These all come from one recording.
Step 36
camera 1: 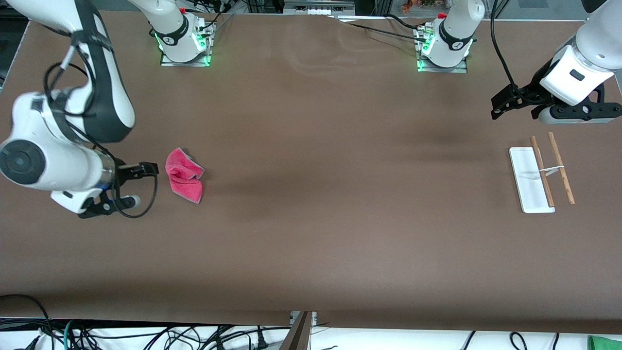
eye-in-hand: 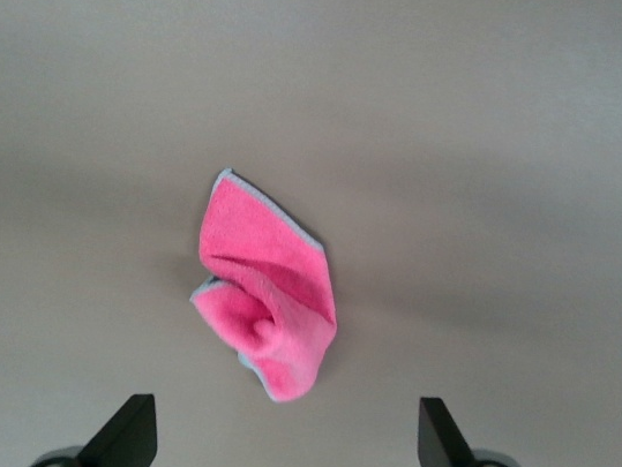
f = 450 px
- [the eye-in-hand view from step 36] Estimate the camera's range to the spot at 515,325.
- roughly 390 millimeters
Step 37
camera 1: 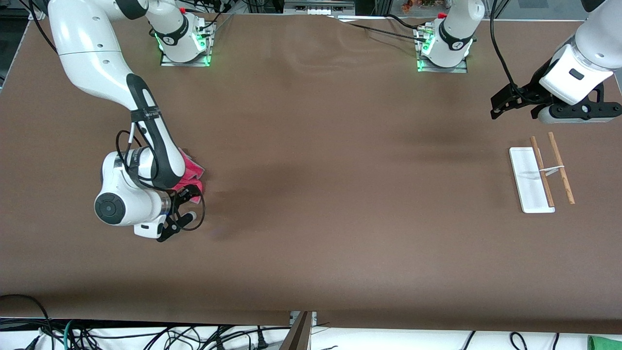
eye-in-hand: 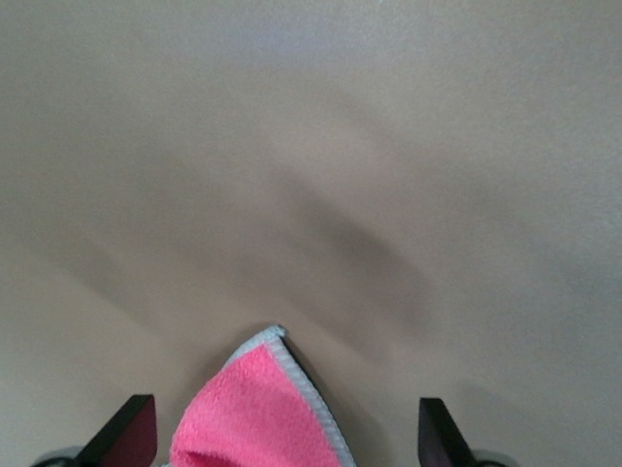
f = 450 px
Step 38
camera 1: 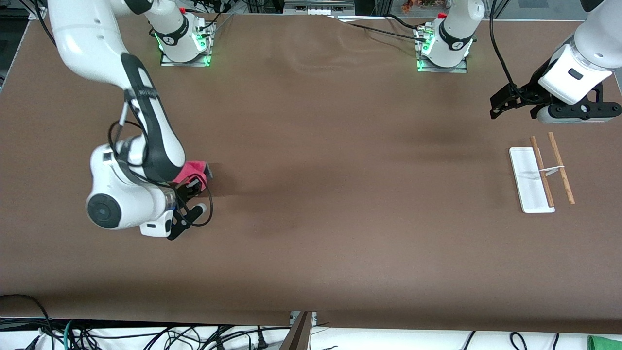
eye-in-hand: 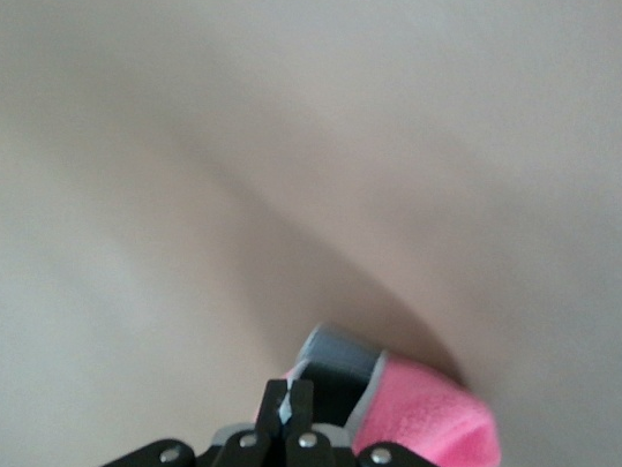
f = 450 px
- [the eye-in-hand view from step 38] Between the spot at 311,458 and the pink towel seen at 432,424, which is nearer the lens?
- the spot at 311,458
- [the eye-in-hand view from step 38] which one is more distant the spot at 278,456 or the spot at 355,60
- the spot at 355,60
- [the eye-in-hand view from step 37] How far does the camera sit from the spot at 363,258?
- roughly 165 millimeters
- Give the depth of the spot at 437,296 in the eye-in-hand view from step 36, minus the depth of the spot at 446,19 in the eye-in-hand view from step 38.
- 144 millimeters
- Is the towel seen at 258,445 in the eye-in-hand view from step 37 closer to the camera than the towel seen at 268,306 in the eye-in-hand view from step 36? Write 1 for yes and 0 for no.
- 1
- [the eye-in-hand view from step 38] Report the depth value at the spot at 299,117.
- roughly 283 millimeters
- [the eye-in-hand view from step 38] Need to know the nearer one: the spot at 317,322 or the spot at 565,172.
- the spot at 565,172
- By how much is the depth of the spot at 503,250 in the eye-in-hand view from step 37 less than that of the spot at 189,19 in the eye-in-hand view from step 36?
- 166 millimeters
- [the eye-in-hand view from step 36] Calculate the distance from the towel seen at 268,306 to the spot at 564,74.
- roughly 270 millimeters
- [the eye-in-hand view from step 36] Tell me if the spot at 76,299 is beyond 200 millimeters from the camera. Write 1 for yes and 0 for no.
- 1
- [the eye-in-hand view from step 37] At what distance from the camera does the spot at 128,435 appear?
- roughly 127 millimeters
